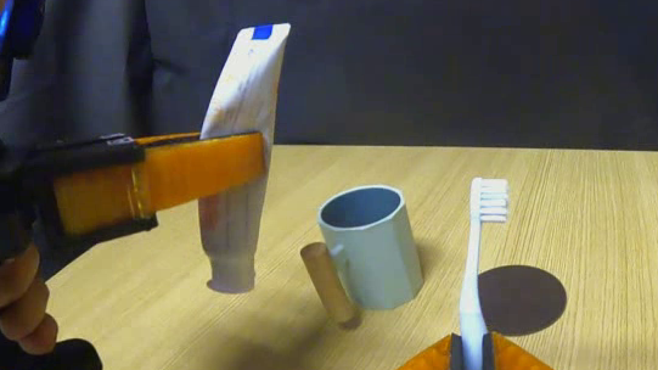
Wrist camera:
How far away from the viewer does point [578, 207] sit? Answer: Approx. 39.5 cm.
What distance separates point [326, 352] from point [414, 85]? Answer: Approx. 51.0 cm.
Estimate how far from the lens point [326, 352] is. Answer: Approx. 31.5 cm.
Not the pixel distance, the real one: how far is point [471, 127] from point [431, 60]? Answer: Approx. 14.9 cm.
